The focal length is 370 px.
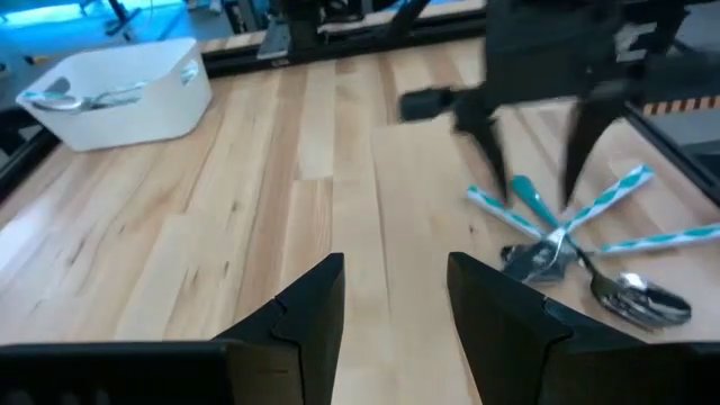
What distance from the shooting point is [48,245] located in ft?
1.214

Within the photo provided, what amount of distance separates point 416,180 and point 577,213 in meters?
0.145

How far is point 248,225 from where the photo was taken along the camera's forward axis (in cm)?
35.4

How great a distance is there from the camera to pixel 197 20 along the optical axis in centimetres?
331.7

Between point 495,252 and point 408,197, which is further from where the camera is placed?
point 408,197

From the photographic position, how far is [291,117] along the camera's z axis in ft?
1.588

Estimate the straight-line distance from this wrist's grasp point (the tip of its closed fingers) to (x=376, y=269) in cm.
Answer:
19.1

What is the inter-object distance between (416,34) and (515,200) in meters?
0.374

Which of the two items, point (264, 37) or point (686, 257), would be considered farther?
point (264, 37)

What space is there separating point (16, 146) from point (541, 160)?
2.338 feet

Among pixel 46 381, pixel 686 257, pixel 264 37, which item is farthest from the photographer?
pixel 264 37

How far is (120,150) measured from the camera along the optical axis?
1.590ft

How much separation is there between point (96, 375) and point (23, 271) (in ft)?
1.438

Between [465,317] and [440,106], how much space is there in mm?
186

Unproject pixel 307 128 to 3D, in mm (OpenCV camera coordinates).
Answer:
(-71, -98, 461)

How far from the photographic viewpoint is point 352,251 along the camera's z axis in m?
0.314

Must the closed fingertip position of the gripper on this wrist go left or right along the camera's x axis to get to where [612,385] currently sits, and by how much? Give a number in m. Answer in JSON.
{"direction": "right", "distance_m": 0.021}

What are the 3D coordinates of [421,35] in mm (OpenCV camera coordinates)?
(92, -273, 582)

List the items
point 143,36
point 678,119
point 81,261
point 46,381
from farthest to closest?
point 143,36, point 678,119, point 81,261, point 46,381

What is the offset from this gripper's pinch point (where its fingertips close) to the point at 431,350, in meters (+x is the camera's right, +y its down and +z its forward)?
(0.036, 0.079, 0.136)

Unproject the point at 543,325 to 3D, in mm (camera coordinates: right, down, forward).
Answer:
(31, 21, 63)

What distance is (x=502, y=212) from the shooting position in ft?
1.019

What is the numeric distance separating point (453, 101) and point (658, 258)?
7.64 inches

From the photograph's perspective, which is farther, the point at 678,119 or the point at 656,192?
the point at 678,119

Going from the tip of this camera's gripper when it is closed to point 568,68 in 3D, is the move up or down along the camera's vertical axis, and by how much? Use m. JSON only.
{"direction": "up", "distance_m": 0.088}

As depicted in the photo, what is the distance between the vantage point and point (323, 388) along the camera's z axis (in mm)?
77

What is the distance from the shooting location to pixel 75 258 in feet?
1.154
